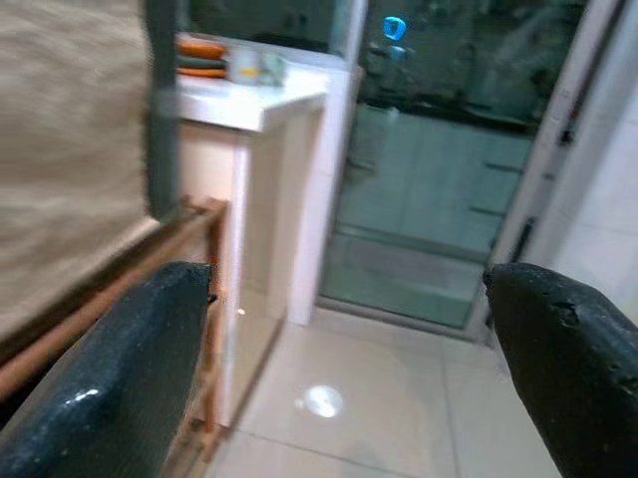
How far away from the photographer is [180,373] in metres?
0.081

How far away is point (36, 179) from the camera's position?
30.5 centimetres

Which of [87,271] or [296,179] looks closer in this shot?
[87,271]

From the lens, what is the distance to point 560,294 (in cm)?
7.4

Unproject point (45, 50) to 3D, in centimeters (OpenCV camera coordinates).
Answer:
(-19.9, -13.1, 28.9)

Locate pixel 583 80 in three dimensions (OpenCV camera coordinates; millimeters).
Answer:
(706, -415, 1098)

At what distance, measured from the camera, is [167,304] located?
7.4 cm

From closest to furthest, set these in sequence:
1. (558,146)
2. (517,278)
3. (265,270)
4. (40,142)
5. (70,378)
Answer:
(70,378), (517,278), (40,142), (265,270), (558,146)

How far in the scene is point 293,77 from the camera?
107.6 cm

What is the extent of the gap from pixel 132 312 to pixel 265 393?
108.4cm

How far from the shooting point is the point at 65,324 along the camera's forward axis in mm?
362

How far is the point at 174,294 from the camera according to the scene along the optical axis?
0.255ft

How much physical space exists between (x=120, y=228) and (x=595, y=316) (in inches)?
17.17

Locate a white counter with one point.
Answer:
[260, 100]

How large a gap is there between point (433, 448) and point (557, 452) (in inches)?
41.92

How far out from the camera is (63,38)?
30.2 centimetres

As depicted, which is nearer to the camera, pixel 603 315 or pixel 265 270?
pixel 603 315

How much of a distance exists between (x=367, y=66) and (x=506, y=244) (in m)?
0.697
